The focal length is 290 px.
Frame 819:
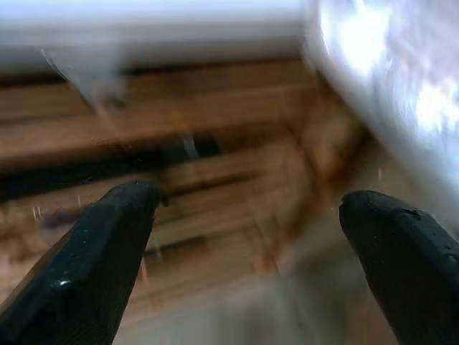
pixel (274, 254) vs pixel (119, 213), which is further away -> pixel (274, 254)
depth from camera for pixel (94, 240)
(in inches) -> 2.5 inches
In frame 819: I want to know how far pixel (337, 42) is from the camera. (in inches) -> 8.6 inches
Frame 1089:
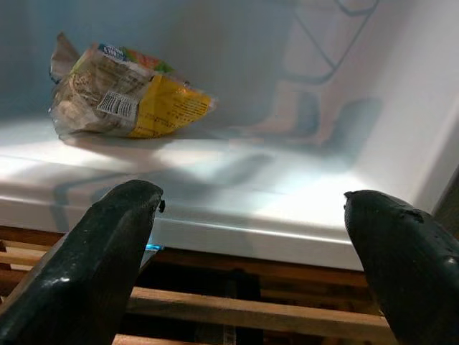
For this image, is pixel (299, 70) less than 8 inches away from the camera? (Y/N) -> N
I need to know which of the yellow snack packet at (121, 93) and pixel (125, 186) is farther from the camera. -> the yellow snack packet at (121, 93)
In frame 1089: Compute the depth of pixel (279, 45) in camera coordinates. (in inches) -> 12.9 inches
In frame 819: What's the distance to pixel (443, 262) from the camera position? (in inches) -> 2.4 inches
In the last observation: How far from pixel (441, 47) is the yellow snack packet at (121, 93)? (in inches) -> 8.2 inches
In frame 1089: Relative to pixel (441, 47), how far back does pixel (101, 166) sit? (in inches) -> 2.1 inches
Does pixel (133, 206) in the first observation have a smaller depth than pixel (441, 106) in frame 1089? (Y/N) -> Y
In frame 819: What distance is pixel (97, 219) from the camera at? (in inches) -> 2.8 inches
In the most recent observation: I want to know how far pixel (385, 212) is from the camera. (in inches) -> 3.1 inches
